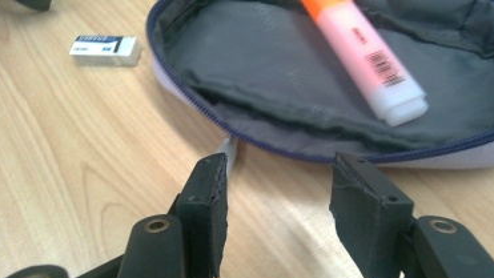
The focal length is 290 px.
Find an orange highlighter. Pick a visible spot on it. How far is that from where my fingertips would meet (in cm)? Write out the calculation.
Where the fingertips would meet: at (278, 176), depth ~ 11.2 cm
Orange highlighter: at (364, 56), depth ~ 15.8 cm
Forward = object depth - fingertip depth = 15.8 - 11.2 = 4.6 cm
Right of the fingertips ~ 5.1 cm
Down from the fingertips ~ -6.3 cm
Total distance = sqrt(forward**2 + right**2 + down**2) = sqrt(4.6**2 + 5.1**2 + (-6.3)**2) = 9.3 cm
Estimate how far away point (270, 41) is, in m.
0.192
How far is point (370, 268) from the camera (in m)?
0.075
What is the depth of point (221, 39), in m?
0.191
